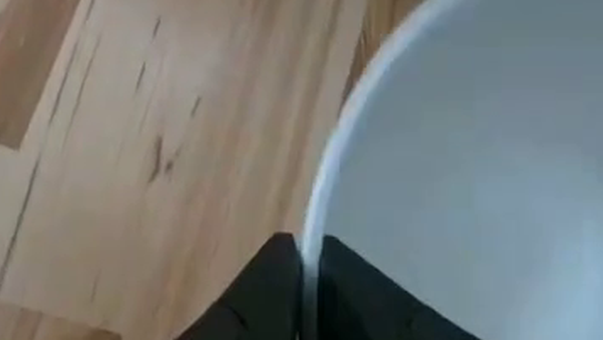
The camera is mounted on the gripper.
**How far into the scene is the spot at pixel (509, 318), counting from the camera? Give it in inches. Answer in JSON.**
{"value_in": 5.7}

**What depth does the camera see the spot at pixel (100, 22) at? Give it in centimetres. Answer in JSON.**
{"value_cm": 15.9}

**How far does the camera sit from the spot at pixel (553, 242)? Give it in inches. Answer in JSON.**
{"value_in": 5.9}

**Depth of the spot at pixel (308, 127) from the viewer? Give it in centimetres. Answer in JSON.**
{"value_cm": 18.0}

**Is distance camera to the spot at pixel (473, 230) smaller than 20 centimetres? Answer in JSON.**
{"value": true}

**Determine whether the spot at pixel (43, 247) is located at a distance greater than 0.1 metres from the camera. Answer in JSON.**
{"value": true}

